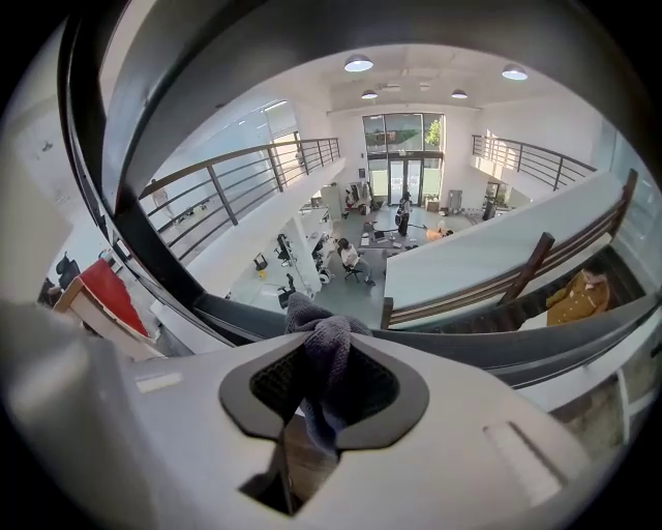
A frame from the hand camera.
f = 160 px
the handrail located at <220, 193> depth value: 155.2 cm
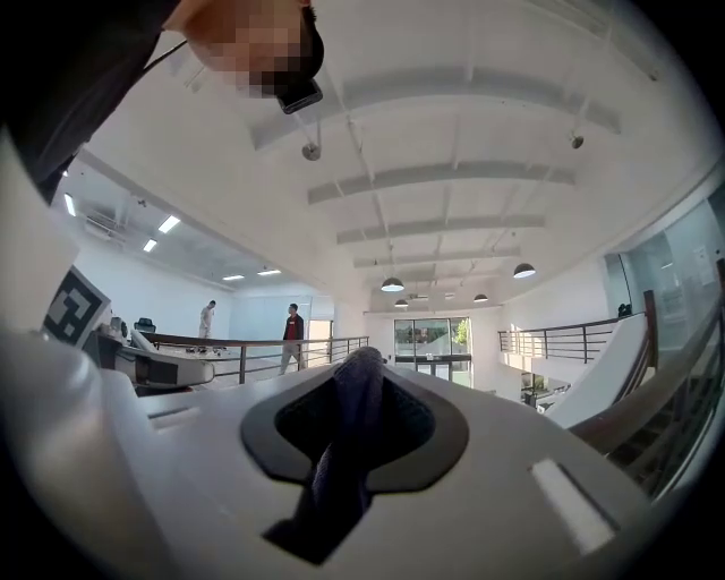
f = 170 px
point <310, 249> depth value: 342.7 cm
